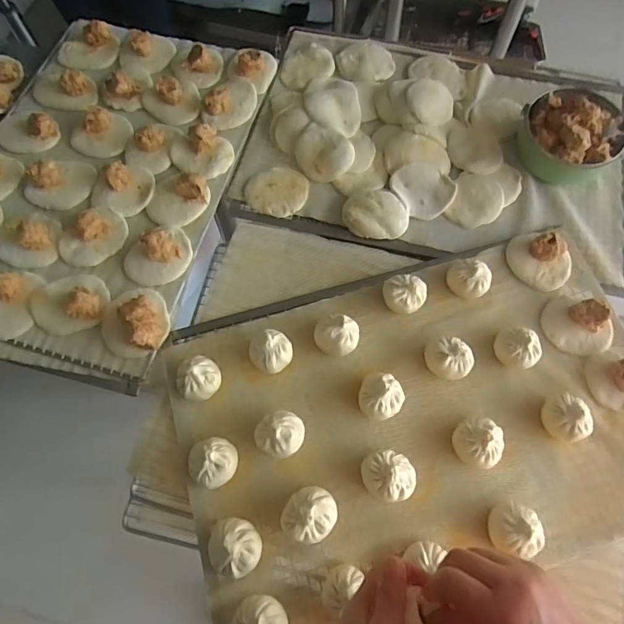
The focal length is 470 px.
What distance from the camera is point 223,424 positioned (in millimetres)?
576

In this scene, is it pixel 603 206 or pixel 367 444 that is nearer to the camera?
pixel 367 444

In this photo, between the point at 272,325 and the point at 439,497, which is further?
the point at 272,325

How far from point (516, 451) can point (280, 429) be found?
28.3 cm

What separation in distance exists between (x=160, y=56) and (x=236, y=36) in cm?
124.2

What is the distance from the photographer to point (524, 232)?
0.690 meters

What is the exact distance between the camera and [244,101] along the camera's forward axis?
0.759m

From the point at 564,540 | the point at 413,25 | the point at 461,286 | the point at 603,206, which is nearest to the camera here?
the point at 564,540

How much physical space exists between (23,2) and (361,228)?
1.941 metres

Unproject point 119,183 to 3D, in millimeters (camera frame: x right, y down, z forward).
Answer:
(-280, -188, 682)

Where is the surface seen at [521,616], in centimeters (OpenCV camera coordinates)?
(13.4, 19.4, 29.8)

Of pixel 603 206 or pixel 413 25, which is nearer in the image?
pixel 603 206

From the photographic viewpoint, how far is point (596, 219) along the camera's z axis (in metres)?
0.708

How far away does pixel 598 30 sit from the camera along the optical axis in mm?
2029

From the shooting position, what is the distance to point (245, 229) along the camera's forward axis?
27.12 inches

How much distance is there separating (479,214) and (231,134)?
409mm

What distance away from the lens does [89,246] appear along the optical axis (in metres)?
0.655

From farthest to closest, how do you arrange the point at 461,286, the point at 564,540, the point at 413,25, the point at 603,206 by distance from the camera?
1. the point at 413,25
2. the point at 603,206
3. the point at 461,286
4. the point at 564,540

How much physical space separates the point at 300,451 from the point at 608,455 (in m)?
0.371

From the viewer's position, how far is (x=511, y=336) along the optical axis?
0.590 metres

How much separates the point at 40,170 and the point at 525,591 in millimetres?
759

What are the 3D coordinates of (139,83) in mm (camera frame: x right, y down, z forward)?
(-285, -378, 775)

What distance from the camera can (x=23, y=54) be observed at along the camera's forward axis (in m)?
0.857
